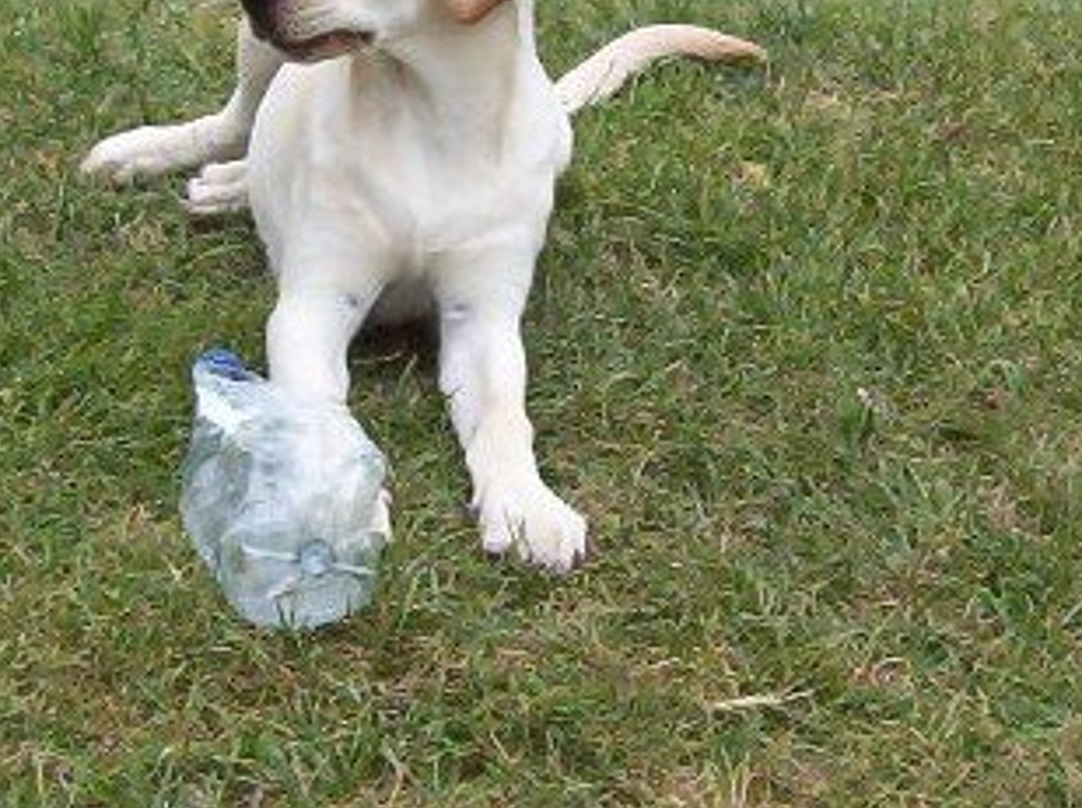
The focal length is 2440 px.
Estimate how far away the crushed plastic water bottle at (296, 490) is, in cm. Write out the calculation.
Endpoints: (257, 373), (257, 627)
Real size ≈ 32.4 cm
Size in pixels = 627 − 373 = 254 px
Depth = focal length × real size / size in pixels = 2440 × 32.4 / 254 = 311.2 cm
